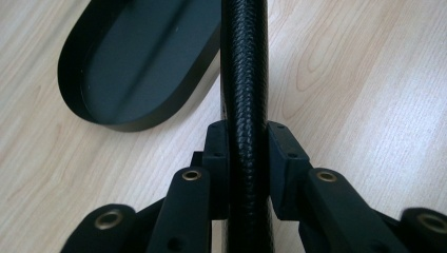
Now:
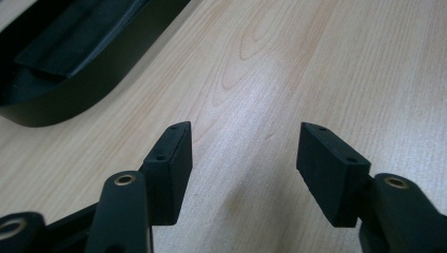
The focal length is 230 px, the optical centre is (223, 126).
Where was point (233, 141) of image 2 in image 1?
hidden
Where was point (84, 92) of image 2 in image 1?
[167, 111]
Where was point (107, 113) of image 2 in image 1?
[184, 126]
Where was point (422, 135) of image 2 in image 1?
[427, 177]
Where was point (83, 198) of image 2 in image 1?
hidden
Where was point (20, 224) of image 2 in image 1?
on the gripper
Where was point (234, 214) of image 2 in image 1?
hidden
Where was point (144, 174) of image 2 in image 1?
on the gripper
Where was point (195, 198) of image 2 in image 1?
hidden
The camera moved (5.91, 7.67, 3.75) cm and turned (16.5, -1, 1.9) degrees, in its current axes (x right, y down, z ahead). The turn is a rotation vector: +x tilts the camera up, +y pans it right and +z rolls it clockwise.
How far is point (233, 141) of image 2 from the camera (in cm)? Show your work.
Match in image 1: hidden, so can't triangulate
Depth by eye ≈ 14.2 cm
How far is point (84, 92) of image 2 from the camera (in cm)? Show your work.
Match in image 1: (167, 111)
Lens distortion: small
With the camera's turn undone = (167, 111) rotated by (-16.5, 1, -1.9) degrees = (171, 180)
Shift in y = 180 - 92 = 88 px
Pixels from centre = 180 - 126 = 54 px
Depth = (focal length * move down - pixels from centre * move ahead) / shift = (230 * 7.67 - 54 * 3.75) / 88 = (1764.1 - 202.5) / 88 = 1561.6 / 88 = 17.7 cm
